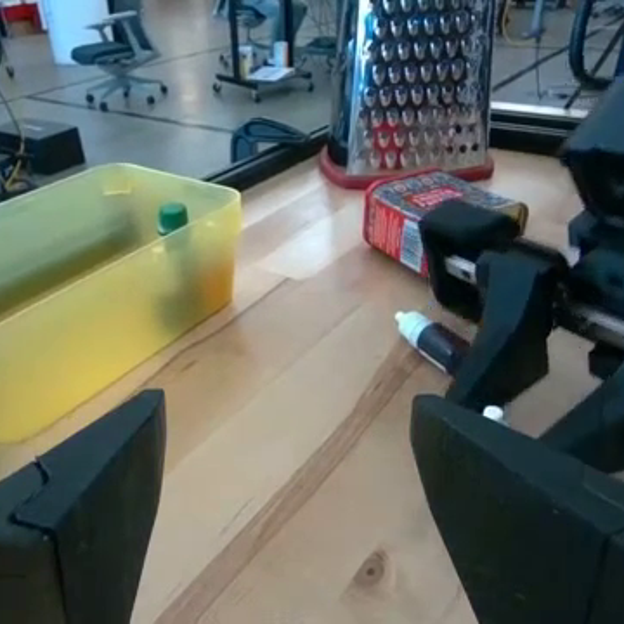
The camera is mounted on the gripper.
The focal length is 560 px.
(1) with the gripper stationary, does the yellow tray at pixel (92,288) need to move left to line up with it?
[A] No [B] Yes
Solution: A
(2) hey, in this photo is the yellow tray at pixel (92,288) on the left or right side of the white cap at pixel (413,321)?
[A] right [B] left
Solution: B
